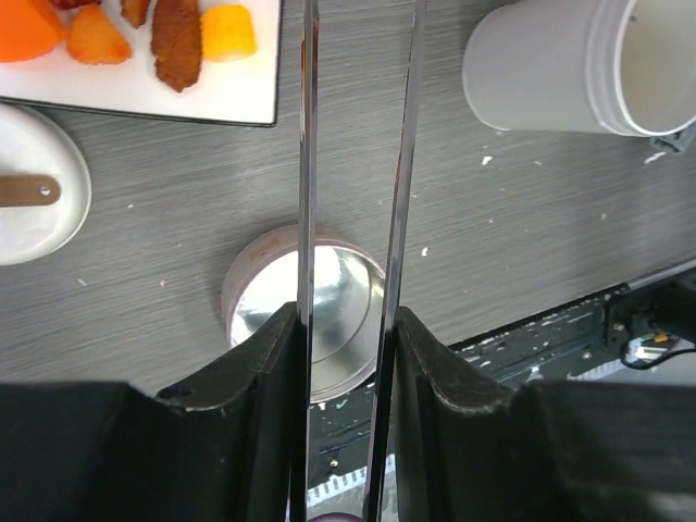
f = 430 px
How far back from the lens is the food near [176, 44] in millimetres?
273 millimetres
The surface at [598, 321] further away than the surface at [359, 454]? Write 1 for yes and 0 for no.
1
Quick one: depth of the surface at [185, 247] in millimetres?
339 millimetres
How far away from the viewer does the surface at [400, 104] sit in millimetres?
366 millimetres
Between the food near [176, 44] and the surface at [400, 104], what's the distance in millimetres?
181 millimetres
How do the surface at [62, 375] and the surface at [549, 158] compare, which is closer to the camera?
The surface at [62, 375]
